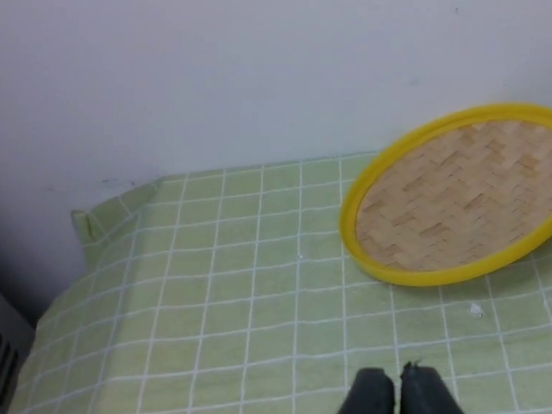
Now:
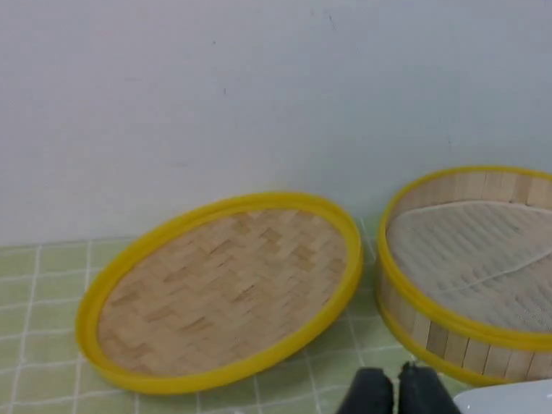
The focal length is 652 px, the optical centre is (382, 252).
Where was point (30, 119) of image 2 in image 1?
[294, 55]
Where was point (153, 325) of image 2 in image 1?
[398, 229]
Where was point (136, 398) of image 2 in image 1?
[390, 289]
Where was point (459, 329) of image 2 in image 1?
out of view
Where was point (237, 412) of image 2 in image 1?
[474, 305]
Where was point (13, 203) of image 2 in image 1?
[280, 127]
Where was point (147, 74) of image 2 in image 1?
[389, 7]
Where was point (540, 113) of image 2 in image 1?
out of view
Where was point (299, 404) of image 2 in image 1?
[527, 299]
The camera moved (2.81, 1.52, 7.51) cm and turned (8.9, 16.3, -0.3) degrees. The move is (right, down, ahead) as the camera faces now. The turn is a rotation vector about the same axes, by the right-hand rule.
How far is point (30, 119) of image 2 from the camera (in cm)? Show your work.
Same point in image 1: (294, 55)
Lens distortion: small
Corrected for the turn = (294, 55) rotated by (-8.9, -16.3, 0.3) degrees = (99, 150)
Disparity in x = 99 − 30 = 69 px
Pixels from centre = 99 − 382 = -283 px
Depth = (focal length × move right − pixels from centre × move ahead) / disparity = (652 × 2.81 − (-283) × 7.51) / 69 = (1832.12 − (-2125.33)) / 69 = 3957.45 / 69 = 57.4 cm
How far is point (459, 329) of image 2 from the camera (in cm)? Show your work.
Same point in image 1: out of view, so can't triangulate
Estimated depth ≈ 53.2 cm
